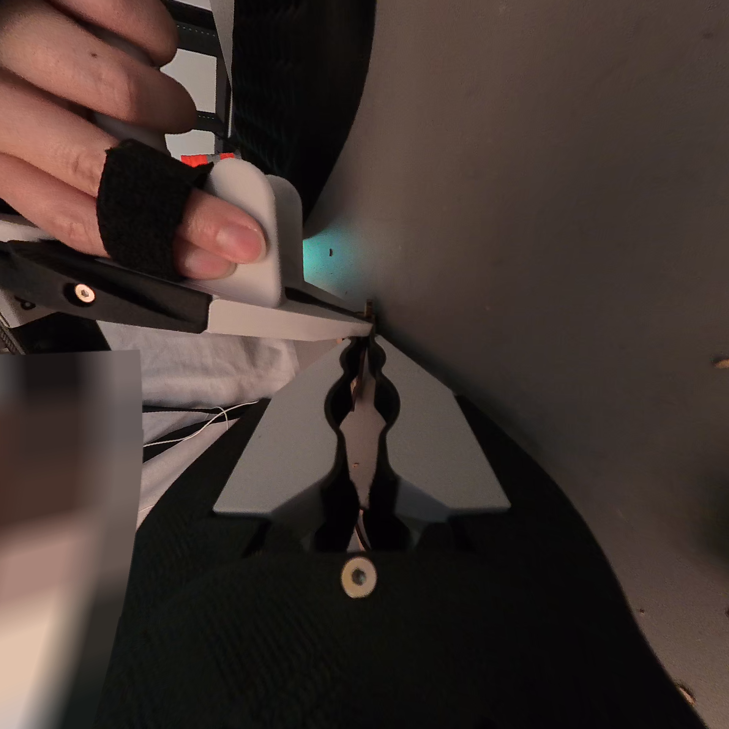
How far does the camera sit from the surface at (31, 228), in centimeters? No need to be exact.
10 cm
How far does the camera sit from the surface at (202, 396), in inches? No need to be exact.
14 in
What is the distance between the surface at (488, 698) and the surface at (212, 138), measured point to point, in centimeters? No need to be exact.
230 cm
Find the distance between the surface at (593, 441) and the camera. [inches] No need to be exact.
3 in
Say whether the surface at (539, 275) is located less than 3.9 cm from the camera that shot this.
nope
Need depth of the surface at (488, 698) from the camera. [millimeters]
39 mm
